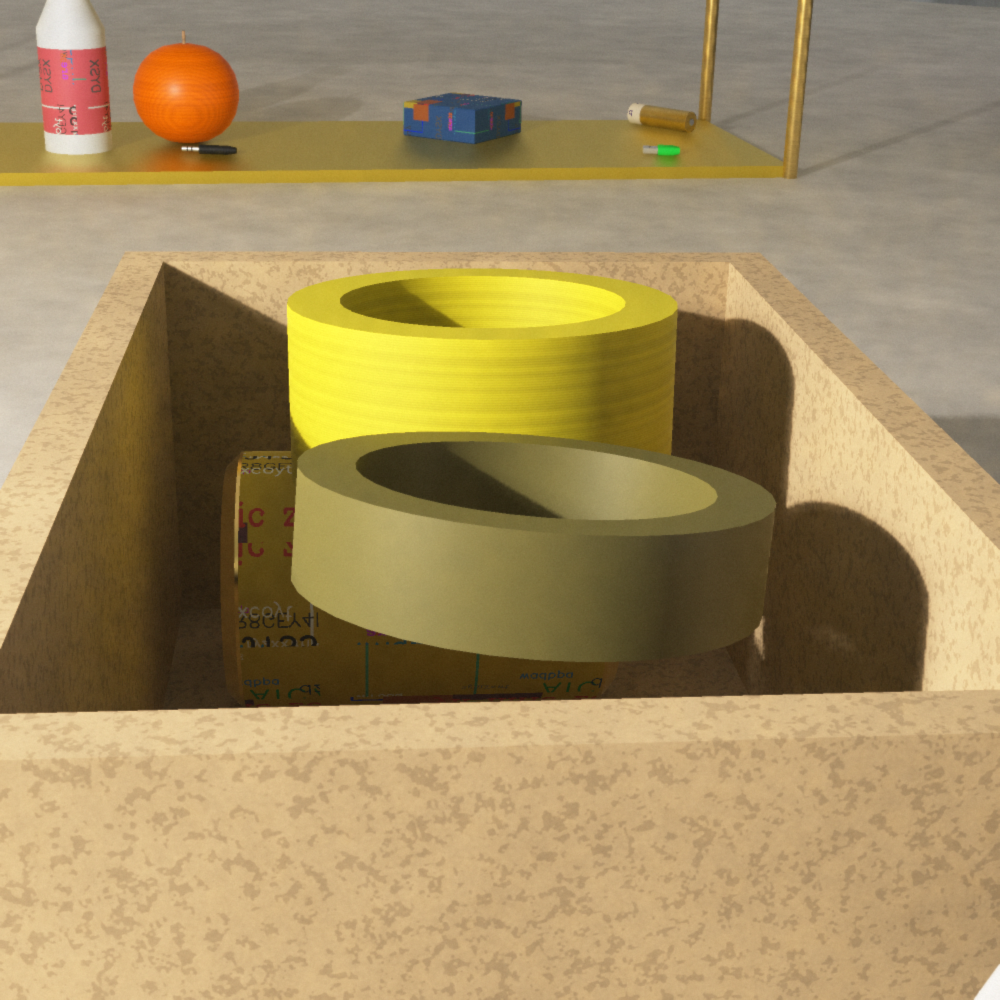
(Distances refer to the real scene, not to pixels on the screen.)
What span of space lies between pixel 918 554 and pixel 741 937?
12.1cm

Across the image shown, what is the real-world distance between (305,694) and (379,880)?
216 mm

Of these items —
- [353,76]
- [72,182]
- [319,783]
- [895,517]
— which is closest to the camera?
[319,783]

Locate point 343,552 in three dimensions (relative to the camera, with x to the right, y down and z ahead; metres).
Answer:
(-0.030, 0.010, 0.306)

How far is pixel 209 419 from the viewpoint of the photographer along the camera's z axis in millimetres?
505

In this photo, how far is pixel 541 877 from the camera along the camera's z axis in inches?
9.32

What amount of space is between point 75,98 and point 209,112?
0.104 m

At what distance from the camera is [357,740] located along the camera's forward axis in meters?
0.228

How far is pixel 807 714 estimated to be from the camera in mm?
238

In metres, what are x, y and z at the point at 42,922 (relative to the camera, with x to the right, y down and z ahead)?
(-0.066, 0.061, 0.231)

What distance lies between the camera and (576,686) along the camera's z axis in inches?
17.86

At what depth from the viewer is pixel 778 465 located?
1.469 ft

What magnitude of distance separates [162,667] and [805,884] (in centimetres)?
27.0

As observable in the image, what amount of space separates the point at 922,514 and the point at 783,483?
0.352 feet

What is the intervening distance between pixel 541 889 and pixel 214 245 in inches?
32.85

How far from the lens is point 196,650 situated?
1.649 ft

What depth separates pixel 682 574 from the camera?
298mm

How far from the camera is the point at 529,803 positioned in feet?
0.760

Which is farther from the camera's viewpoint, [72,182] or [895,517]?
[72,182]

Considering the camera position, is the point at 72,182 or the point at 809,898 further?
the point at 72,182

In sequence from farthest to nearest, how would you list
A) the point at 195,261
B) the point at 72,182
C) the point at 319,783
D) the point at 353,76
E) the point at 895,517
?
the point at 353,76, the point at 72,182, the point at 195,261, the point at 895,517, the point at 319,783

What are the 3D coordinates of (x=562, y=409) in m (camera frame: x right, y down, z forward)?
(0.015, -0.022, 0.387)
